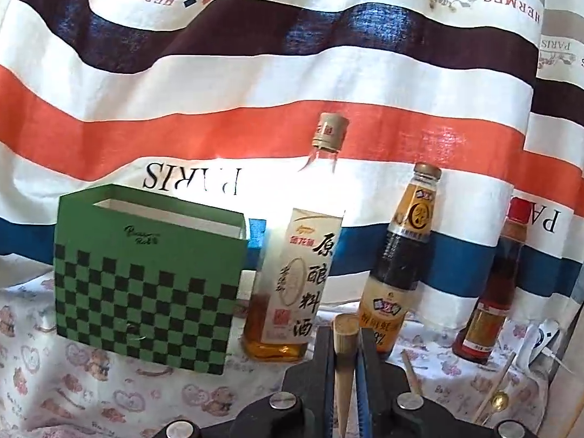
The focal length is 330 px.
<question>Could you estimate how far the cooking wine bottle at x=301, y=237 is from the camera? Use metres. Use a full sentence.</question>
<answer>Measured from the camera, the cooking wine bottle at x=301, y=237 is 0.300 metres away.</answer>
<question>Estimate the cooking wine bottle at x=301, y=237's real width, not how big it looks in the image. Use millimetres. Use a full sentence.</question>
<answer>The width of the cooking wine bottle at x=301, y=237 is 68 millimetres.</answer>
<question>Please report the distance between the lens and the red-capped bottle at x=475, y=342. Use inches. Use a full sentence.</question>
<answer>From where the picture was taken, the red-capped bottle at x=475, y=342 is about 17.6 inches away.</answer>
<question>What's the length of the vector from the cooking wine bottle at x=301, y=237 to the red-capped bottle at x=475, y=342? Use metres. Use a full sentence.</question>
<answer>The straight-line distance between the cooking wine bottle at x=301, y=237 and the red-capped bottle at x=475, y=342 is 0.313 metres.</answer>
